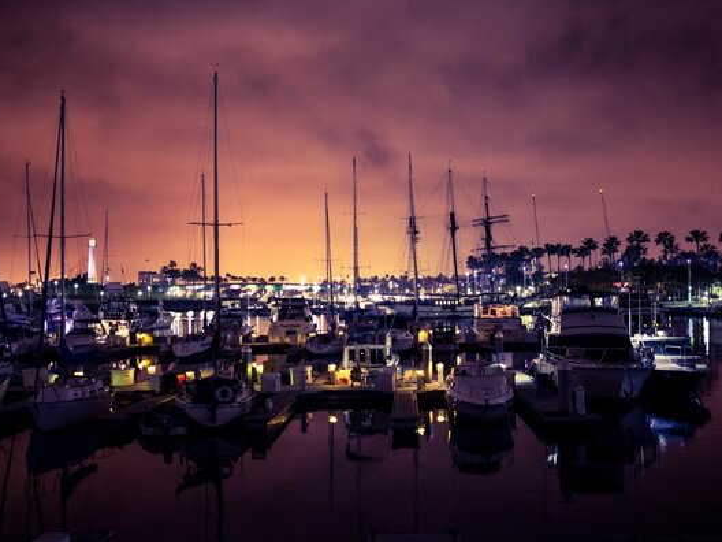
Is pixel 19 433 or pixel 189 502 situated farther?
pixel 19 433

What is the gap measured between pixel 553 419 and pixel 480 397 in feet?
10.3

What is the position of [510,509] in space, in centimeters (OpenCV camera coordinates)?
(454, 725, 1923)

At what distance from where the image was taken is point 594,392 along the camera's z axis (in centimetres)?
3311

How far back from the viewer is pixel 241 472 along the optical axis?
75.7 ft

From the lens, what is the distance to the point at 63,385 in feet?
92.2

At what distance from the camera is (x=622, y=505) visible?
19.5 metres

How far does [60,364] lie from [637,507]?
35316 millimetres

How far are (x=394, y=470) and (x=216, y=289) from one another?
1390 cm

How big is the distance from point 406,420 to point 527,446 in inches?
207

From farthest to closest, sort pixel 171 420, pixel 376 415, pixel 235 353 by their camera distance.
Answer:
pixel 235 353
pixel 376 415
pixel 171 420

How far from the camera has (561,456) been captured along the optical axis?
81.7ft

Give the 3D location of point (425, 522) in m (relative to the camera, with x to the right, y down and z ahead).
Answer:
(1.88, 7.29, 18.34)

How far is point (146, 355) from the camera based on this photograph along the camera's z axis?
200ft

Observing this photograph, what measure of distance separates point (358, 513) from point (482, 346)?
144 ft

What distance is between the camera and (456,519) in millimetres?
18499

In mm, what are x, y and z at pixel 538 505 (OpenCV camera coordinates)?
(5456, 7238, 19570)

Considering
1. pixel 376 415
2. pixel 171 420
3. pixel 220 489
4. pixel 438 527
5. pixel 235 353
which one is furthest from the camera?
pixel 235 353

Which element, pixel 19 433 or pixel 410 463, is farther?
pixel 19 433

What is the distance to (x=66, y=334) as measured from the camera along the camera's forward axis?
2223 inches

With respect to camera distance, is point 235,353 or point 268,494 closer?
point 268,494

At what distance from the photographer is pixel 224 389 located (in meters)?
26.8

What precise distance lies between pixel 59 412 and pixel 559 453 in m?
21.3
